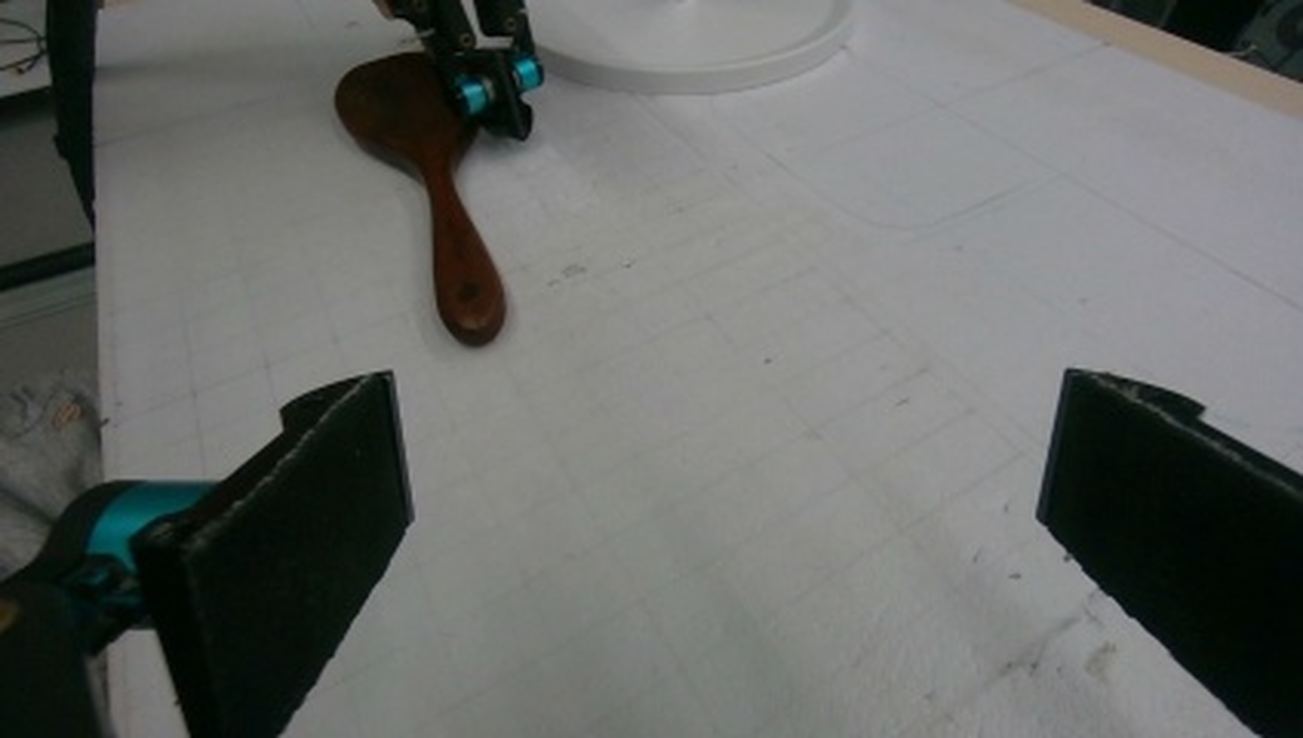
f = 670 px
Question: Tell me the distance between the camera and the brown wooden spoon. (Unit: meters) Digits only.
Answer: 0.316

